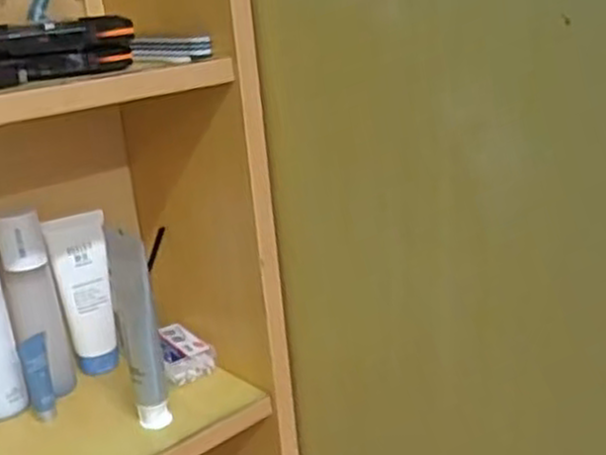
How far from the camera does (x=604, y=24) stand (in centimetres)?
41.0

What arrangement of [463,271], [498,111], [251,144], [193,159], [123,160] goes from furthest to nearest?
[123,160]
[193,159]
[251,144]
[463,271]
[498,111]

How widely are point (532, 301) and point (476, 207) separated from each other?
2.89 inches

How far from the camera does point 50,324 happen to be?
0.709 m

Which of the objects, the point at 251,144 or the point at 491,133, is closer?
the point at 491,133

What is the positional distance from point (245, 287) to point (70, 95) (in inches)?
9.43

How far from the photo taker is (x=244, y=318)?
0.698m

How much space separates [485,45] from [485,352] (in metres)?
0.212

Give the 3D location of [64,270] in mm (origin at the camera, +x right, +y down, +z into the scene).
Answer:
(-224, 40, 723)

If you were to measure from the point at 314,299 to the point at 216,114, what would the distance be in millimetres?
177

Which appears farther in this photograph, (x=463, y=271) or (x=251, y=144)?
(x=251, y=144)

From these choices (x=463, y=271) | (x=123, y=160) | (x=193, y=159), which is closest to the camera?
(x=463, y=271)

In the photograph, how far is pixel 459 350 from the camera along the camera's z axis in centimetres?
54.4

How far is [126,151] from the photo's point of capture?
78.3 cm

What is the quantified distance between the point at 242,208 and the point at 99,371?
0.247 meters

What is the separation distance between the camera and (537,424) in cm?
52.5

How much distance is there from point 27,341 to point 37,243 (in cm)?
8.6

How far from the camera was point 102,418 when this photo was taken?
70.6 cm

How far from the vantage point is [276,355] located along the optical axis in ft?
2.226

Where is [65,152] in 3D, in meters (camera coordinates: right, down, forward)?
(-0.230, -0.073, 0.748)

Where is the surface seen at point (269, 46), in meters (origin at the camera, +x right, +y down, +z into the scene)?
(-0.027, -0.143, 0.604)

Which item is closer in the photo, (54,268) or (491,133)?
(491,133)

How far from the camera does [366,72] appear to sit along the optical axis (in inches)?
20.77
